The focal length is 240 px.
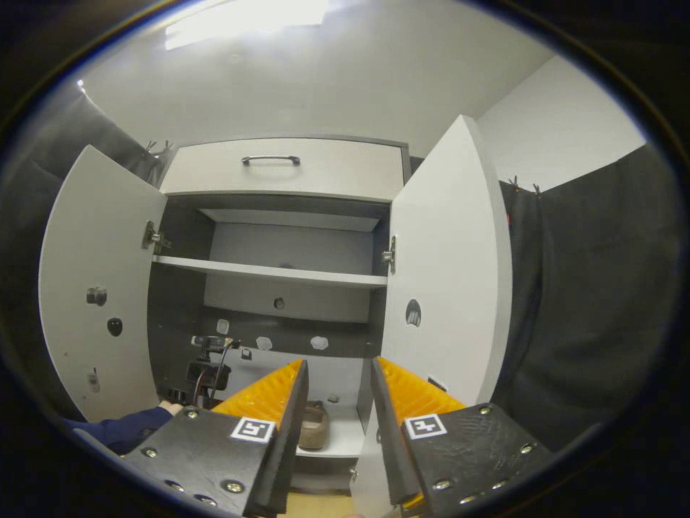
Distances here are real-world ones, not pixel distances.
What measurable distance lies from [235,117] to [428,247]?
212.5cm

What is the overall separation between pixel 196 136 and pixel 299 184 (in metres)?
2.167

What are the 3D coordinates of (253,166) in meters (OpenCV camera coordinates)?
(-0.175, -0.204, 0.390)

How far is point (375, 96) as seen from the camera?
4.478 feet

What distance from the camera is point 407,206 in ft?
1.053

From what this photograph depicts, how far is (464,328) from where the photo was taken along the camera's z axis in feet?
0.497

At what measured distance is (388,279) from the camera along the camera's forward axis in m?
0.382

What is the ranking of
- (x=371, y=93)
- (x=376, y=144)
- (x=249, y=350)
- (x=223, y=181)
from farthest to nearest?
(x=371, y=93)
(x=249, y=350)
(x=376, y=144)
(x=223, y=181)

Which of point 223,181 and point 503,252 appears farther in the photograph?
point 223,181

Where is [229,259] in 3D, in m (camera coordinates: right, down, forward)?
(-0.350, 0.000, 0.642)

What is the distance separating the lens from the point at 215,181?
0.376m

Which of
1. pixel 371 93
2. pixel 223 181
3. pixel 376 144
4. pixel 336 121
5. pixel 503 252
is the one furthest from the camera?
pixel 336 121

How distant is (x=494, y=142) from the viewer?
1.240m

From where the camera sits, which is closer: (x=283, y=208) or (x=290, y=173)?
(x=290, y=173)

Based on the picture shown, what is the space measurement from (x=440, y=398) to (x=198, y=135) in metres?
2.525

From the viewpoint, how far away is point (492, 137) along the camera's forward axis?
4.138 feet

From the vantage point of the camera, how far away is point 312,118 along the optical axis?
1645 mm

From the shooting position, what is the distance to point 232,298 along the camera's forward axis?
2.050 feet

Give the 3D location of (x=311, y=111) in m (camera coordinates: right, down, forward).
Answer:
(-0.268, -1.409, 1.569)

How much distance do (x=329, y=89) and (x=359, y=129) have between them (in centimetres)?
54.2

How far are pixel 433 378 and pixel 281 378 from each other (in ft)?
0.467

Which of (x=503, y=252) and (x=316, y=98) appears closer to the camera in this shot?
(x=503, y=252)

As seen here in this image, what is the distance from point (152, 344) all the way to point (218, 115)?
2.037 meters
